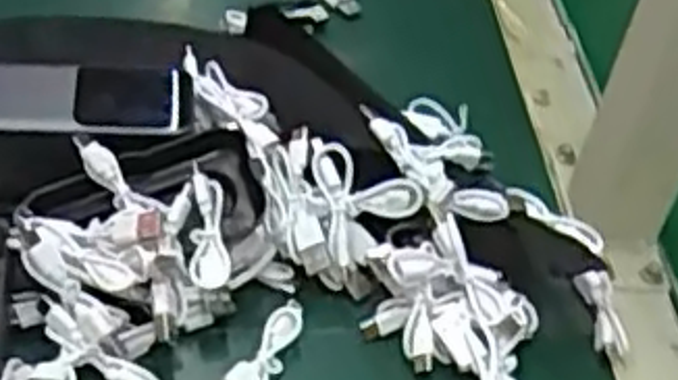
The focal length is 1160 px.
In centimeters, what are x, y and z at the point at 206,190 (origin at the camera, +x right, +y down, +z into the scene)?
(-6.0, 0.0, 52.2)

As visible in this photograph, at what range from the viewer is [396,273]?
1.693 feet

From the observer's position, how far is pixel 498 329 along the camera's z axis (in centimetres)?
51.8

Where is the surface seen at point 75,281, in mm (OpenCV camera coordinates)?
(-112, 39, 492)

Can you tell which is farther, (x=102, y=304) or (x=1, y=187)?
(x=1, y=187)

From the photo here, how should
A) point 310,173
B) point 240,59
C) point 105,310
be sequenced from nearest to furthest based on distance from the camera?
point 105,310, point 310,173, point 240,59

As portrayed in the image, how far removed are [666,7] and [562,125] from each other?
195 millimetres

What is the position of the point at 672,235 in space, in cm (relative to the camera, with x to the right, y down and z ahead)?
(18.4, 2.5, 66.2)

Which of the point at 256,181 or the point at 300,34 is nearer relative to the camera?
the point at 256,181

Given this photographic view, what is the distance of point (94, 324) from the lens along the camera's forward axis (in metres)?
0.486

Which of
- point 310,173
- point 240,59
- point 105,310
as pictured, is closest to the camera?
point 105,310

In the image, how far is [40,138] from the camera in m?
0.523

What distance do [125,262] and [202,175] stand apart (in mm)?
57

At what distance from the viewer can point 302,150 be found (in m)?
0.547

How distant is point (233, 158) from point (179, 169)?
0.084 ft

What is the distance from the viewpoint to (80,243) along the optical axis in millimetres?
514

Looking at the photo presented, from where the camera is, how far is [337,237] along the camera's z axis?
53.6 cm

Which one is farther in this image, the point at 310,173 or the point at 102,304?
the point at 310,173

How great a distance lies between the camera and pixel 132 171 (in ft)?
1.752

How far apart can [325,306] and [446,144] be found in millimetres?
115

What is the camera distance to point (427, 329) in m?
0.521

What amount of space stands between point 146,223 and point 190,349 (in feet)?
0.213

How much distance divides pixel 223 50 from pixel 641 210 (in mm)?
232
